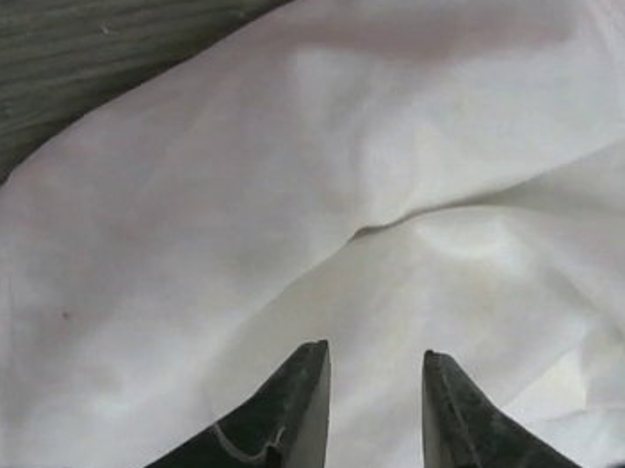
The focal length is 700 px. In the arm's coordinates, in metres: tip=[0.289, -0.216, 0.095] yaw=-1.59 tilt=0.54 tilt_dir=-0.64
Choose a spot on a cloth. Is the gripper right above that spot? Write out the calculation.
Cloth: pixel (579, 157)
Going straight down, the gripper lands at: (315, 269)
Gap right in the image ≈ 0.069 m
Gap up in the image ≈ 0.029 m
Image right, in the arm's axes = (cos(yaw), sin(yaw)) = (cos(-1.59), sin(-1.59)) = (-0.019, -1.000)
Image up, in the arm's axes = (-sin(yaw), cos(yaw)) = (1.000, -0.019)
Move = gap right × image right + gap up × image up = 0.069 × (-0.019, -1.000) + 0.029 × (1.000, -0.019) = (0.028, -0.070) m
New position = tip + move = (0.289, -0.216) + (0.028, -0.070) = (0.317, -0.286) m
Length of the move = √(0.028² + (-0.070)²) = 0.075 m
Lined up (within 0.02 m)? 0.075 ≥ 0.02, so no
